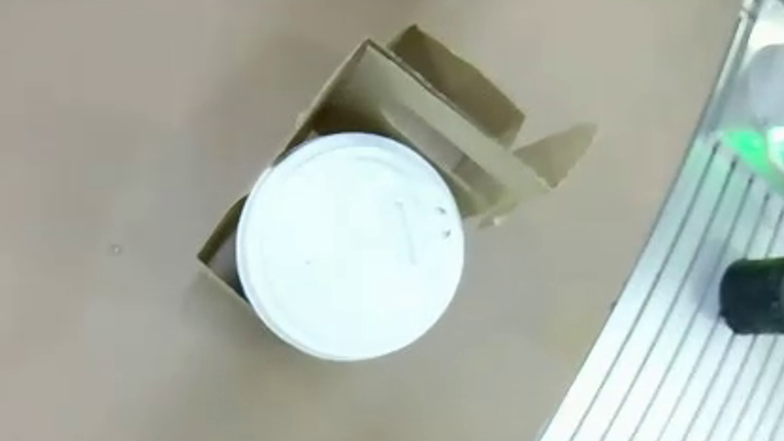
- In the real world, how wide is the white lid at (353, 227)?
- 3.6 inches
